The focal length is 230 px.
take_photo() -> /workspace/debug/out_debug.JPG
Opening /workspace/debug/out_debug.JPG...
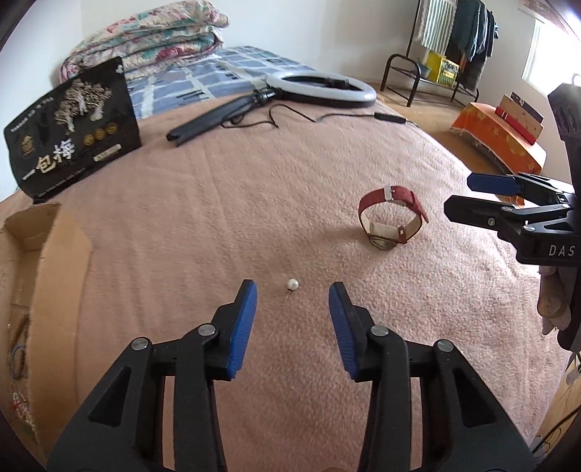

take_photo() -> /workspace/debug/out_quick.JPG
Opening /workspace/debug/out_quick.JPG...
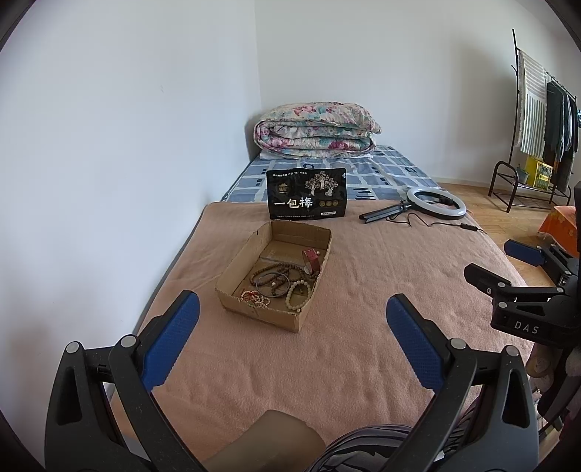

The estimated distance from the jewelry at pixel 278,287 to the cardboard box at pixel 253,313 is 9.9cm.
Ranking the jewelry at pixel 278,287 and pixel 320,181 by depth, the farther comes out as pixel 320,181.
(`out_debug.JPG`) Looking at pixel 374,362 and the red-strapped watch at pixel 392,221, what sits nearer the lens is pixel 374,362.
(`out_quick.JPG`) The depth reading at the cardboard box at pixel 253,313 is 37.8cm.
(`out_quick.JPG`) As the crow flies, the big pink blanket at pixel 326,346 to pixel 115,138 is 55.2cm.
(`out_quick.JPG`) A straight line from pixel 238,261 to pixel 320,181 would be 33.7cm long.
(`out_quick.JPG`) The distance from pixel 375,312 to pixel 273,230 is 32.8cm.
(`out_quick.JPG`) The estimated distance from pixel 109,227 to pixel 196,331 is 25.9cm.
